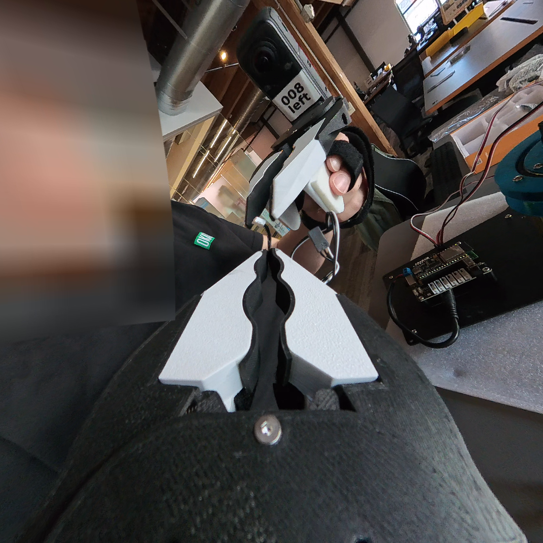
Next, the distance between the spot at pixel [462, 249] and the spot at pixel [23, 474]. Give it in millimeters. 428 millimetres
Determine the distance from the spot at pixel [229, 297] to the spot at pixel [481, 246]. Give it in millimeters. 312 millimetres
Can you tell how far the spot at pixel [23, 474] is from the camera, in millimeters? 169 millimetres
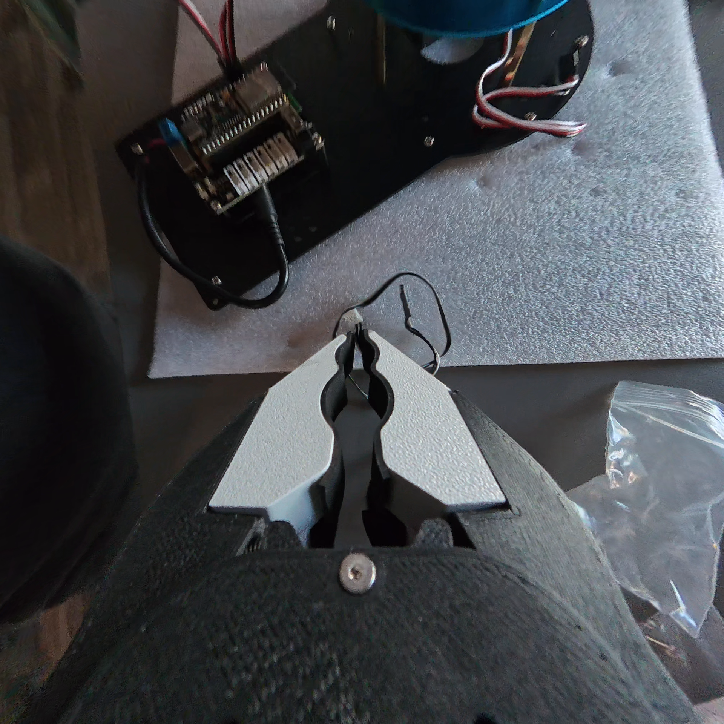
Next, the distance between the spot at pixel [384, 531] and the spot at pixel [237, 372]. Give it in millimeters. 114 millimetres
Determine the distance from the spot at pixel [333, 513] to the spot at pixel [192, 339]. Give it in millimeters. 123 millimetres
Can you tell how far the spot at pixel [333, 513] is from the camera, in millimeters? 155 millimetres
